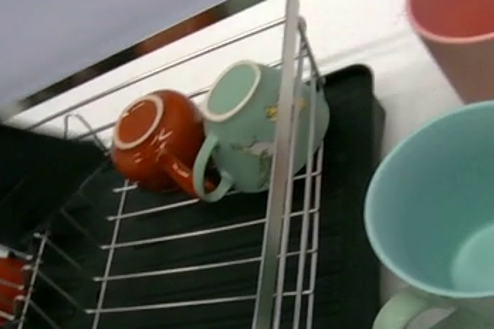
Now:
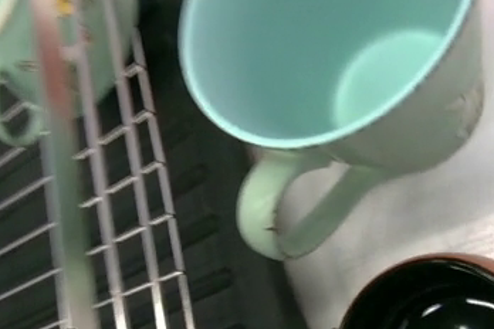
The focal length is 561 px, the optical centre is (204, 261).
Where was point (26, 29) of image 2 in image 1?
[249, 123]
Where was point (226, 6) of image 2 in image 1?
[408, 173]
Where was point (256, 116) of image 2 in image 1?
[406, 257]
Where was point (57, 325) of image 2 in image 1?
out of view
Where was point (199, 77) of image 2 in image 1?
[376, 219]
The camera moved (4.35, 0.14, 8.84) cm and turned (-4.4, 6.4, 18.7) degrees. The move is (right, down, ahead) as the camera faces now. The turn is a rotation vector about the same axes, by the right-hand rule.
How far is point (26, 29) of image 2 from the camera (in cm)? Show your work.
Same point in image 1: (249, 123)
Lens distortion: small
Without the rotation = (249, 123) rotated by (4.4, -6.4, -18.7) degrees = (133, 80)
Disparity in x = 133 - 26 = 107 px
Pixels from centre = 133 - 204 = -71 px
Depth = (focal length * move right - pixels from centre * move ahead) / disparity = (561 * 4.35 - (-71) * 8.84) / 107 = (2440.35 - (-627.64)) / 107 = 3067.99 / 107 = 28.7 cm
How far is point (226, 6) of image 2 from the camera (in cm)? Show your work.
Same point in image 1: (408, 173)
Lens distortion: small
Without the rotation = (408, 173) rotated by (4.4, -6.4, -18.7) degrees = (299, 82)
Disparity in y = 82 - 6 = 76 px
Pixels from centre = 82 - 261 = -179 px
Depth = (focal length * move down - pixels from centre * move ahead) / disparity = (561 * 0.14 - (-179) * 8.84) / 76 = (78.54 - (-1582.36)) / 76 = 1660.9 / 76 = 21.9 cm
